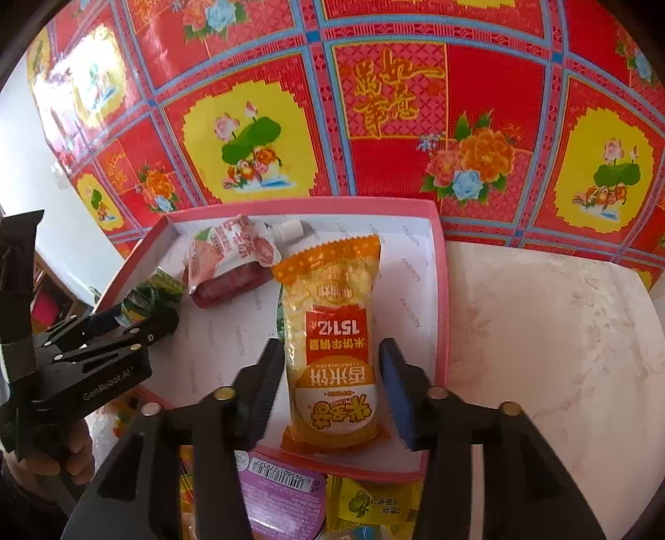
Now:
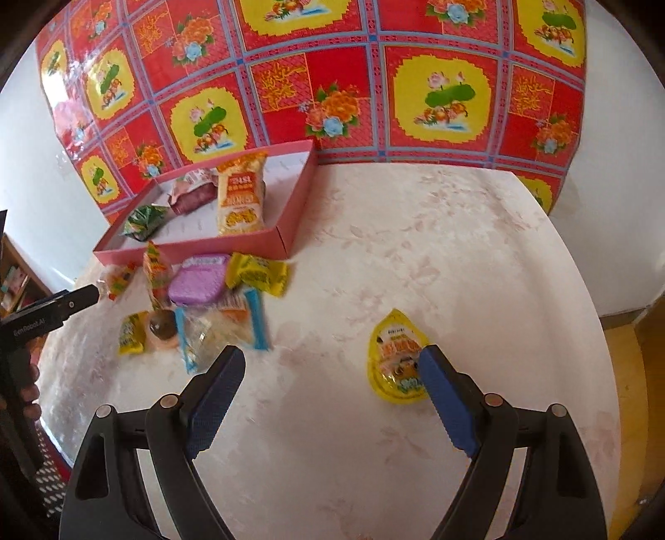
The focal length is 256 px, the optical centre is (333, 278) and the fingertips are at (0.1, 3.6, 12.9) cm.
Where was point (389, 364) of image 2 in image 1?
out of view
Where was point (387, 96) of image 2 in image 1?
[555, 157]
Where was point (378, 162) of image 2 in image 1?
[511, 247]
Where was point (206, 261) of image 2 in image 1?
[276, 478]
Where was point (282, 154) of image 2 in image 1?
[376, 214]
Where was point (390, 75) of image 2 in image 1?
[567, 126]
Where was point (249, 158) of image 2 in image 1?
[345, 255]
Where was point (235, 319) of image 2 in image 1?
out of view
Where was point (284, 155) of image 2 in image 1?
[379, 215]
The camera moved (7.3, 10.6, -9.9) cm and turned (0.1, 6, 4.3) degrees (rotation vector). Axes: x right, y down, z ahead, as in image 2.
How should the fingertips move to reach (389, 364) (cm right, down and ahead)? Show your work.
In image 1: out of view, so can't triangulate
Estimated depth ≈ 11.1 cm
Right of the camera ≈ 2.6 cm
Down from the camera ≈ 3.9 cm
Offset = (right, down, depth) - fingertips = (2.6, 3.9, 11.1) - (0.1, 3.6, 12.9) = (2.5, 0.3, -1.8) cm
Between the fingers? maybe
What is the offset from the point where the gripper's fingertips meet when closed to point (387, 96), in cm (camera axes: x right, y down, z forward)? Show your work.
In image 1: (555, 157)
Lens distortion: too large to triangulate
Estimated depth ≈ 22.3 cm
Right of the camera ≈ 5.9 cm
Down from the camera ≈ -19.8 cm
Offset = (right, down, depth) - fingertips = (5.9, -19.8, 22.3) - (0.1, 3.6, 12.9) = (5.8, -23.4, 9.4) cm
Between the fingers? no
